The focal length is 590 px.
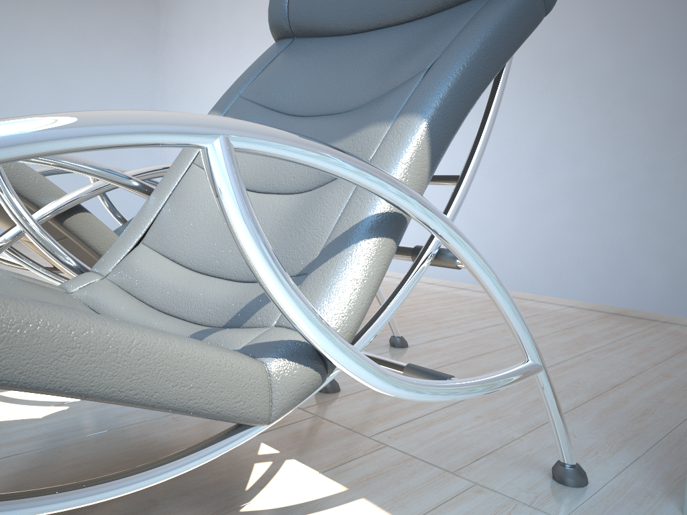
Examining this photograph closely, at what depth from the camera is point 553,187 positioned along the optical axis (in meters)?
3.51

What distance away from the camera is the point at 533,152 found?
3.59 m

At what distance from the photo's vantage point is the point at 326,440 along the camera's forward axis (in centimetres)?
145

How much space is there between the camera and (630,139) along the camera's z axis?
10.5ft

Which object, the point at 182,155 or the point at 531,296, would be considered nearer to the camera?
the point at 182,155

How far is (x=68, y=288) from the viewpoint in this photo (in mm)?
1144

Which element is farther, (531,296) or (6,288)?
(531,296)

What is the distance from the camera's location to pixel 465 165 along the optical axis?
100 centimetres

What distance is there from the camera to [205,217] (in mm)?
1156

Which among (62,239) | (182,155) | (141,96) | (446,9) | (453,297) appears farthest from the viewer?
(141,96)

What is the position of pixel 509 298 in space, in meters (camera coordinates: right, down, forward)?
(0.28, 0.07, 0.99)

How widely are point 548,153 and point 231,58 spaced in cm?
342

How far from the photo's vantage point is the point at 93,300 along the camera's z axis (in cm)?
109

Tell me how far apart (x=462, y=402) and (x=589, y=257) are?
197 centimetres

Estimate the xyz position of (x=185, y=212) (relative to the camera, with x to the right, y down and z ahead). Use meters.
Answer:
(-0.31, -0.09, 1.18)

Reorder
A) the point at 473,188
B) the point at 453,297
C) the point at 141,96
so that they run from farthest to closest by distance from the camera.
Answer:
1. the point at 141,96
2. the point at 473,188
3. the point at 453,297

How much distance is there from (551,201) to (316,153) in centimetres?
314

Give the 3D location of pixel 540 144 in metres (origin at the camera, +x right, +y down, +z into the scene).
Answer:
(1.18, -0.68, 3.55)

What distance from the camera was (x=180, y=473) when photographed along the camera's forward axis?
649 millimetres

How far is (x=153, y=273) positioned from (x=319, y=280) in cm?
45

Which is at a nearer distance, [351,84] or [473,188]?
[351,84]

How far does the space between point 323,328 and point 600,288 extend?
119 inches

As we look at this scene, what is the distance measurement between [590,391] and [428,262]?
1.26 m
